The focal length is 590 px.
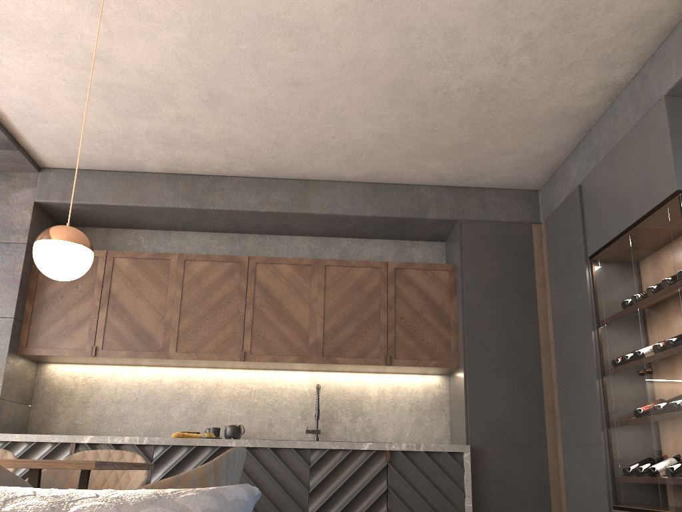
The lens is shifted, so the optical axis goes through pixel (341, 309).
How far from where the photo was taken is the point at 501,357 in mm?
4506

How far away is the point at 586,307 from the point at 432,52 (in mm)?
1938

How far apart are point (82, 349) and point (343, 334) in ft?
6.60

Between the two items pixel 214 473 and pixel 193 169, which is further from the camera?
pixel 193 169

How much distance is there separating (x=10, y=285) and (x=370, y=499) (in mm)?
3121

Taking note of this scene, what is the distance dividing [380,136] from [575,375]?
216cm

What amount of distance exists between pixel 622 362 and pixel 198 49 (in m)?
3.09

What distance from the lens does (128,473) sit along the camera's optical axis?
3.01 m

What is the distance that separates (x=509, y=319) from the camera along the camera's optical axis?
4.59m

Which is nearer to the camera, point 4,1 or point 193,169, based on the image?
point 4,1

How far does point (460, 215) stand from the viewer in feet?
15.8

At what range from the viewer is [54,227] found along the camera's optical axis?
2.47 metres

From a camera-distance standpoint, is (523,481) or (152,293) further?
(152,293)

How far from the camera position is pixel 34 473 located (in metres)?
2.03

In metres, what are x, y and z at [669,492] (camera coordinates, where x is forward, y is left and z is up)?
(3.04, -1.70, -0.94)

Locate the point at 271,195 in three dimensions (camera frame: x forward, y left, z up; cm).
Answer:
(477, 56, 93)

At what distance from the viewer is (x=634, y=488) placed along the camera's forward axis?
11.0 ft

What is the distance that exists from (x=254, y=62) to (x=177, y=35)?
45 cm

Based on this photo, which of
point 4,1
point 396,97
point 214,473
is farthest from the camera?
point 396,97

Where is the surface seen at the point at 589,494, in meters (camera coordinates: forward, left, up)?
(3.83, -1.62, -1.20)

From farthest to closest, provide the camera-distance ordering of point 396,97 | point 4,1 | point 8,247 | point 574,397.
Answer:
point 8,247
point 574,397
point 396,97
point 4,1

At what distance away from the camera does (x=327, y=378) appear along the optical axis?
490cm

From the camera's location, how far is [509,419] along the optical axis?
14.4 feet
